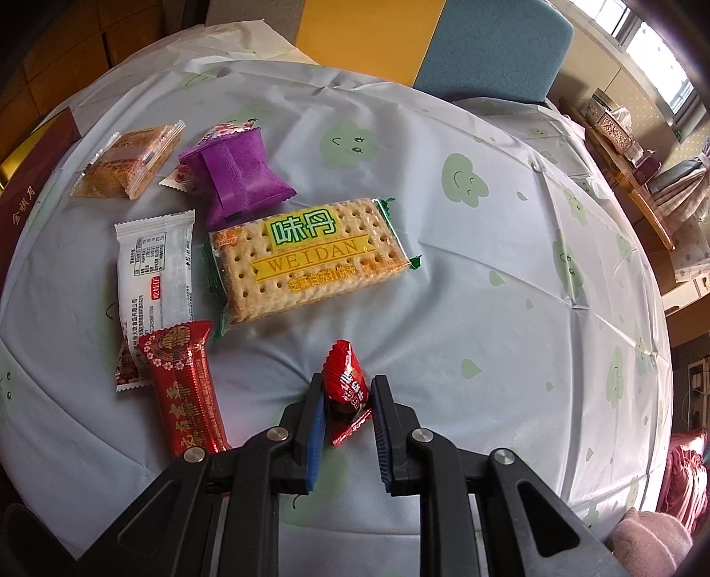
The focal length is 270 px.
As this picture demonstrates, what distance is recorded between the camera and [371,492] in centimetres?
10.6

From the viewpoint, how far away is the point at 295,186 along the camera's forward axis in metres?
0.159

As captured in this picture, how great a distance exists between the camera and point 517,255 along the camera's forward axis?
17.6 cm

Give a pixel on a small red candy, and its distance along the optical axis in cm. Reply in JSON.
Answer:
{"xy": [346, 384], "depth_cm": 10.7}

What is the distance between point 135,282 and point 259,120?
0.164 m

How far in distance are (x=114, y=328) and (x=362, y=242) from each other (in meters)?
0.142

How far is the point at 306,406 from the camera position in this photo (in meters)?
0.094

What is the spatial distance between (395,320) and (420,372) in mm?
30

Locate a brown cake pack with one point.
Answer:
[129,161]

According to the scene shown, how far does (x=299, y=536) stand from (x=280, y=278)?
121 mm

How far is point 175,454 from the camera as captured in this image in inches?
3.39

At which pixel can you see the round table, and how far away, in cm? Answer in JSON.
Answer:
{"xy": [488, 266], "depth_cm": 16.6}

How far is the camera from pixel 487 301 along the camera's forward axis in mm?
156

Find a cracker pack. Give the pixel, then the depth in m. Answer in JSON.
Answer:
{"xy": [306, 257], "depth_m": 0.124}

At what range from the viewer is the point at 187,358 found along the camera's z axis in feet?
0.309

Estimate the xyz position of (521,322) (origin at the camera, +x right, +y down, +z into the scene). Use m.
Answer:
(0.115, 0.008, 0.156)

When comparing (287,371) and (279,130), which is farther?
(279,130)

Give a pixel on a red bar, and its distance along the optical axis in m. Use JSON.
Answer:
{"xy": [186, 386], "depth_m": 0.091}

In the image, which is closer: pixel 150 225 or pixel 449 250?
pixel 150 225

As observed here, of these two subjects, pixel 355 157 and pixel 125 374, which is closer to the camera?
pixel 125 374

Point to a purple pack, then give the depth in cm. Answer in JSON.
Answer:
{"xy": [234, 177], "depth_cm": 12.4}

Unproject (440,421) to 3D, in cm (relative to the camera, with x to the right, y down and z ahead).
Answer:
(4.7, 5.7, 12.5)

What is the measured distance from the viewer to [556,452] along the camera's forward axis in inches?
5.00
